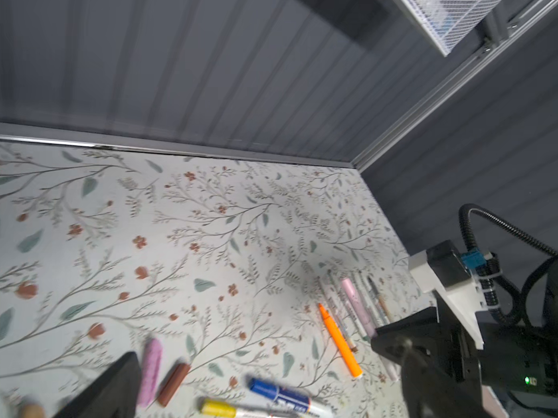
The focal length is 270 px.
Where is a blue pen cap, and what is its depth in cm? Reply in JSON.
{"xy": [262, 388], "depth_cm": 33.3}
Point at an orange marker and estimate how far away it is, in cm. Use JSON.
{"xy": [355, 369], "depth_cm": 43.5}
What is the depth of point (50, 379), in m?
0.243
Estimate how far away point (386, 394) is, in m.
0.462
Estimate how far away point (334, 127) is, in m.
0.703
